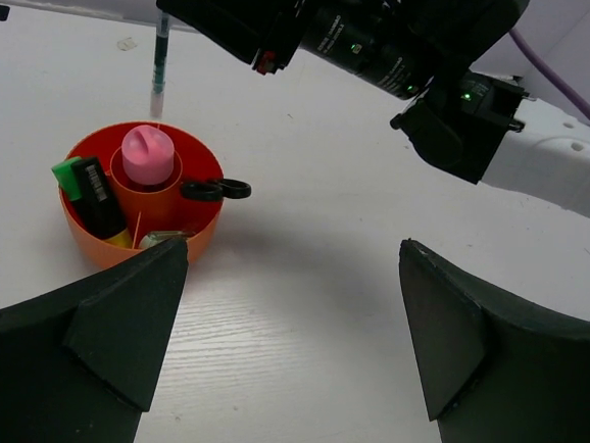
What width must the gripper clear to close on the pink-capped glue stick? Report lengths in cm. Leave out the unit.

4.2

Tell me the distance from the camera to the pink-capped glue stick. Report lengths in cm. Leave out the unit.

33.4

Range to the green cap? Report lengths in cm. Leave out the unit.

34.4

